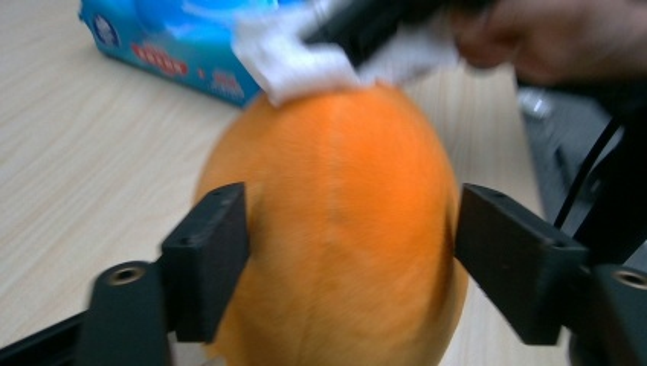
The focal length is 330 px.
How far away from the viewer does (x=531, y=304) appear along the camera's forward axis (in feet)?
0.226

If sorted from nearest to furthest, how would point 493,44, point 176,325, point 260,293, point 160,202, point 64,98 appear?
point 176,325, point 260,293, point 493,44, point 160,202, point 64,98

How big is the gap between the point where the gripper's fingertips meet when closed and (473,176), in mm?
175

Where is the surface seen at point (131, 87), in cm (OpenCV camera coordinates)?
(-17.1, -8.6, 29.4)

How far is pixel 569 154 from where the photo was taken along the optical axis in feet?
4.331

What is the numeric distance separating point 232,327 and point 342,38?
98 millimetres

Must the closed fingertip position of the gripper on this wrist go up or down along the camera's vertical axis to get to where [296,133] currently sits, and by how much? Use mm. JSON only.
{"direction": "up", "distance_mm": 24}

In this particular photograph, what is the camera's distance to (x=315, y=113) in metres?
0.110

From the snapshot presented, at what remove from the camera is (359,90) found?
118 millimetres

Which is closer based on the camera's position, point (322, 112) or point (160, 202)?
point (322, 112)

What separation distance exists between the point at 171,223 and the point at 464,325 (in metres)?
0.179

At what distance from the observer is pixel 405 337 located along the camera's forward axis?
9.8 centimetres

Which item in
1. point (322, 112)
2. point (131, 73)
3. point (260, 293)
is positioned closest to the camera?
point (260, 293)

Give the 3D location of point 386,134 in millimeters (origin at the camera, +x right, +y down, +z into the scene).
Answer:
(21, -16, 111)

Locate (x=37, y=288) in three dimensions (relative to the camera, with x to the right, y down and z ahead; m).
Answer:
(-0.151, 0.056, 0.173)

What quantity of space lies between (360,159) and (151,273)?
0.065 m

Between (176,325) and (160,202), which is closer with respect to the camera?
(176,325)

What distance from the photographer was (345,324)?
9.5 centimetres

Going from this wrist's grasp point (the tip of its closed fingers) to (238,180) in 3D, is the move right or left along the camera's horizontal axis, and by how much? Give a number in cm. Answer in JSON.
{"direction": "left", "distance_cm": 3.5}

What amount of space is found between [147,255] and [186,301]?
146 millimetres

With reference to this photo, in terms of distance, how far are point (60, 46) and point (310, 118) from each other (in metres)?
0.361

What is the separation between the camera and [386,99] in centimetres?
12.2

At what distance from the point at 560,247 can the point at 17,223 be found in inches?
10.48

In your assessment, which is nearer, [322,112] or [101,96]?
[322,112]

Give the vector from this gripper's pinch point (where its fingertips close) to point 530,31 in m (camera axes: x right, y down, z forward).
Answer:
(0.091, -0.081, 0.046)

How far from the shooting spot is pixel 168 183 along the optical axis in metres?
0.225

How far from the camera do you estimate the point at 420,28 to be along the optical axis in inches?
5.20
